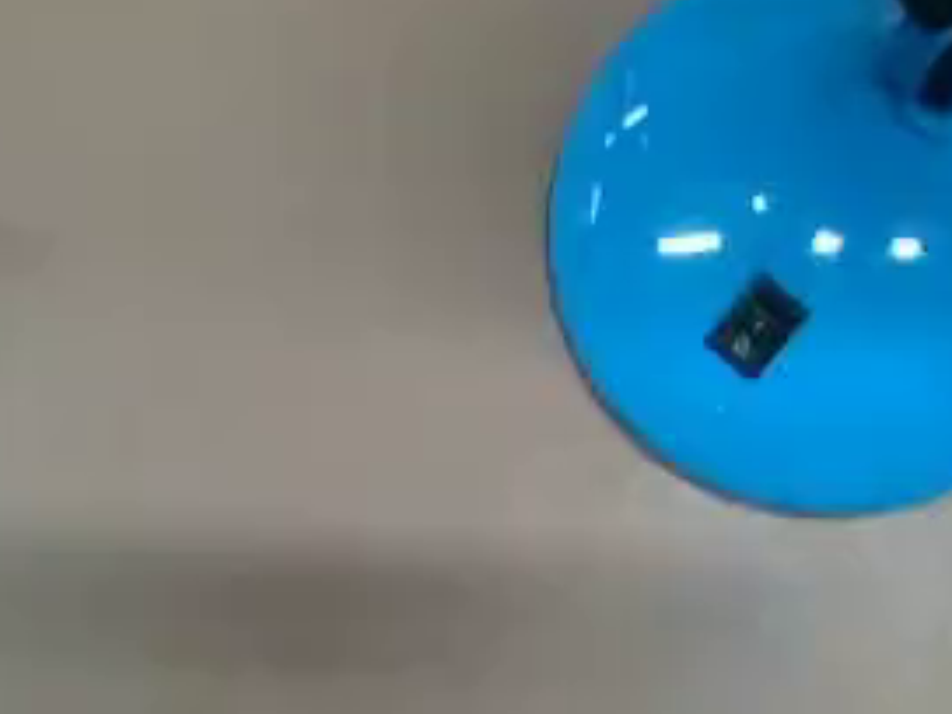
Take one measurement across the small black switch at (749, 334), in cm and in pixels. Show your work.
Physical size: about 2.1 cm
Endpoints: (725, 363), (787, 292)
Size in the image = sqrt((787 - 725)^2 + (363 - 292)^2) = 94 px
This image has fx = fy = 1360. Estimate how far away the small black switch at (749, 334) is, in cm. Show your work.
Distance from the camera = focal length * physical size / size in the image = 1360 * 2.1 / 94 = 30.4 cm
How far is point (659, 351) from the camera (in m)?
0.329
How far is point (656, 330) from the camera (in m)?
0.330
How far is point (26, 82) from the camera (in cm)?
34.7
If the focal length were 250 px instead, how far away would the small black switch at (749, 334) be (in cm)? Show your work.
Distance from the camera = focal length * physical size / size in the image = 250 * 2.1 / 94 = 5.6 cm
